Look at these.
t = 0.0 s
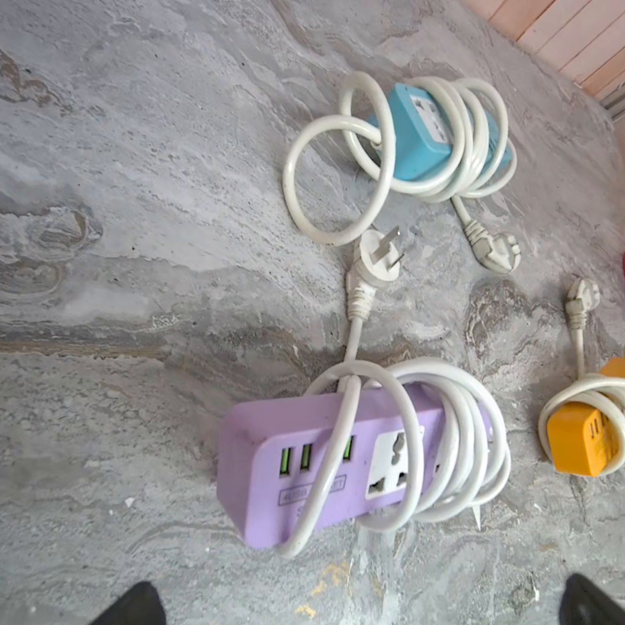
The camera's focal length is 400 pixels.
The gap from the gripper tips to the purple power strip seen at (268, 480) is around 71 millimeters.
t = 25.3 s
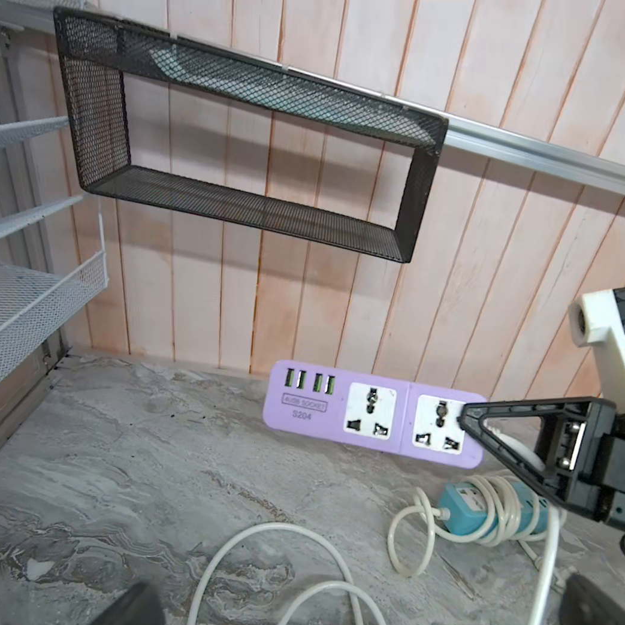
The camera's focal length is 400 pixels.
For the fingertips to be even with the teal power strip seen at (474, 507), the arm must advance 265 millimeters.
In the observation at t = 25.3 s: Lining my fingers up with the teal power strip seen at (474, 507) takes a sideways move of 124 millimeters to the right.
